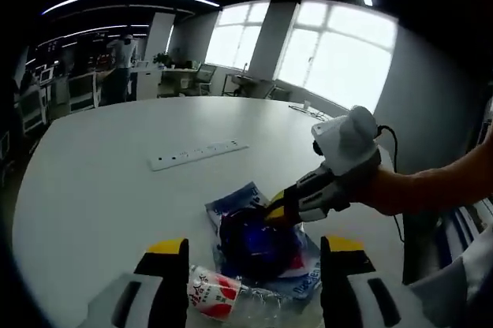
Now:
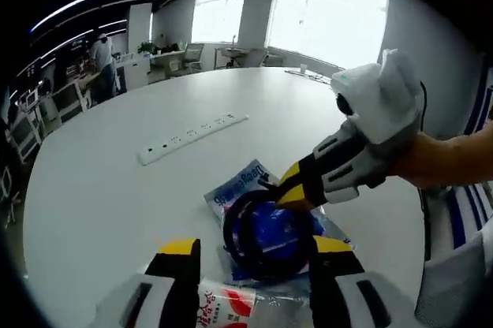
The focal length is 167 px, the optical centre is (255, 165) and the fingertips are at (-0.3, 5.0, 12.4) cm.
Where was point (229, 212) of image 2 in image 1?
[225, 221]
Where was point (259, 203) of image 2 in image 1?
[251, 216]
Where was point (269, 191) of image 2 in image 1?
[257, 210]
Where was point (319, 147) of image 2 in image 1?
[301, 179]
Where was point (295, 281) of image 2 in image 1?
[275, 282]
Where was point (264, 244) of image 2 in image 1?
[253, 249]
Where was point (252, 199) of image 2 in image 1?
[245, 214]
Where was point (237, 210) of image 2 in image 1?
[231, 220]
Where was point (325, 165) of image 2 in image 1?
[303, 192]
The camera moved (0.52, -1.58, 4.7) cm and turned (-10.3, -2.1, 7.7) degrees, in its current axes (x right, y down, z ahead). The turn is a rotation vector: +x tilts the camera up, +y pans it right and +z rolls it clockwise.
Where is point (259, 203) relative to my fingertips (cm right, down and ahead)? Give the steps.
Match in image 1: (251, 216)
Lens distortion: small
Without the rotation = (251, 216) rotated by (10.3, 2.1, -7.7) degrees = (262, 184)
Disparity in y = 184 − 203 = -19 px
Pixels from centre = 184 − 165 = 19 px
Depth = (focal length × move down − pixels from centre × move ahead) ÷ disparity = (167 × (-1.58) − 19 × 4.7) ÷ (-19) = (-263.86 − 89.3) ÷ (-19) = -353.16 ÷ (-19) = 18.6 cm
Right of the camera = (x − centre x) × depth ÷ focal length = (259 − 255) × 18.6 ÷ 167 = 0.4 cm
Down from the camera = (y − centre y) × depth ÷ focal length = (203 − 165) × 18.6 ÷ 167 = 4.2 cm
From the fingertips = (right, down, depth) − fingertips = (0.4, 4.2, 18.6) − (-0.3, 5.0, 12.4) = (0.7, -0.8, 6.2) cm
Would the fingertips close on that exact spot? no
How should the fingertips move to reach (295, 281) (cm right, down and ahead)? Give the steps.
Match in image 1: (275, 282)
Lens distortion: large, but it mostly cancels out here
Without the rotation = (275, 282) rotated by (10.3, 2.1, -7.7) degrees = (291, 239)
Disparity in y = 239 − 281 = -42 px
Pixels from centre = 239 − 165 = 74 px
Depth = (focal length × move down − pixels from centre × move ahead) ÷ disparity = (167 × (-1.58) − 74 × 4.7) ÷ (-42) = (-263.86 − 347.8) ÷ (-42) = -611.66 ÷ (-42) = 14.6 cm
Right of the camera ≈ 4.4 cm
Down from the camera ≈ 12.6 cm
From the fingertips = (right, down, depth) − fingertips = (4.4, 12.6, 14.6) − (-0.3, 5.0, 12.4) = (4.7, 7.6, 2.2) cm
Would the fingertips close on that exact spot? no
